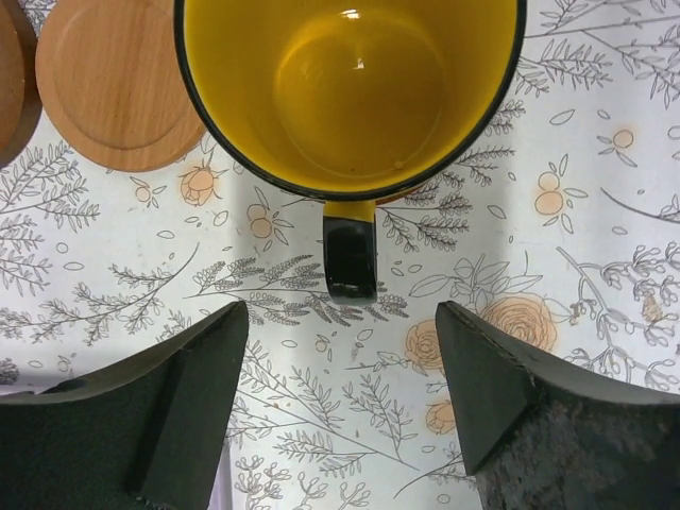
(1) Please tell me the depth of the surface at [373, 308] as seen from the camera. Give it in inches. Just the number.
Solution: 8.3
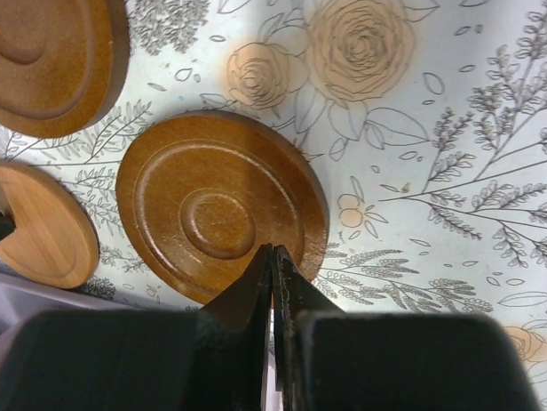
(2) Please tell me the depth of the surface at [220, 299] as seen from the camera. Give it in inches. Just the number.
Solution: 3.4
